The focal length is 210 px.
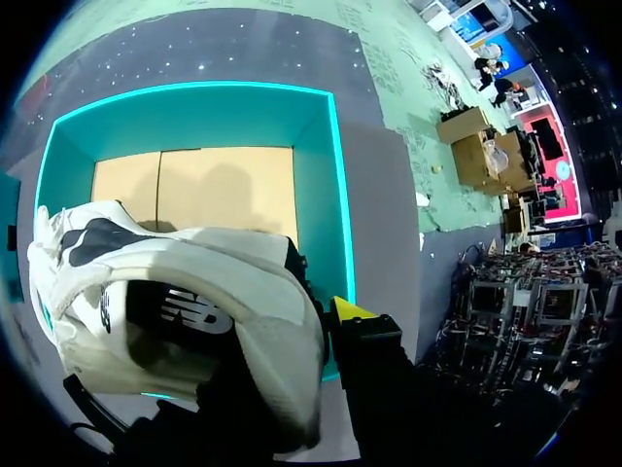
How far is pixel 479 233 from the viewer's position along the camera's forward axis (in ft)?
6.368

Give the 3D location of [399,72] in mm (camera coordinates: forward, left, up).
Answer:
(1647, -912, 1639)

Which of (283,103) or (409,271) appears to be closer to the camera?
(283,103)

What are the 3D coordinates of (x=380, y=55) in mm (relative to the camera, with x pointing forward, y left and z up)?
(1567, -689, 1784)

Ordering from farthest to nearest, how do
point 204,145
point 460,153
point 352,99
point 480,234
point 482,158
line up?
point 480,234, point 460,153, point 482,158, point 352,99, point 204,145

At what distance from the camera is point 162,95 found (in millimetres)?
132

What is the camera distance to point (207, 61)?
47.8cm

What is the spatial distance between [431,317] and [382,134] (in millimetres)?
1732

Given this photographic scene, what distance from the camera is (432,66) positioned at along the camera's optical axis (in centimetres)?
201.9

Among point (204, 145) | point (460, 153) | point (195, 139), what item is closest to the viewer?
point (195, 139)

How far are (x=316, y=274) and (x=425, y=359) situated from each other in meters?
2.051

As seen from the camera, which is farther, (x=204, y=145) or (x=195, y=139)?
(x=204, y=145)

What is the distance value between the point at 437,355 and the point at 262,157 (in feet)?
7.702

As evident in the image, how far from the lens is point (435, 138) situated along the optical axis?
1710mm

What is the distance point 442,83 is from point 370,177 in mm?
3087

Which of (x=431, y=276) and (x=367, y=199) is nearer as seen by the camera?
(x=367, y=199)

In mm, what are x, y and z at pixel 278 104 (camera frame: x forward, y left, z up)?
(195, 40, 130)

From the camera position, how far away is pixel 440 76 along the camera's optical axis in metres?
2.044

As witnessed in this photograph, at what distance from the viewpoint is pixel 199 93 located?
149 millimetres

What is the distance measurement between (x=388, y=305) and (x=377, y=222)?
16.5 centimetres

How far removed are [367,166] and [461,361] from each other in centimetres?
220.7

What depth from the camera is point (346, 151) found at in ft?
1.184

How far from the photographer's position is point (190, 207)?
24.9cm
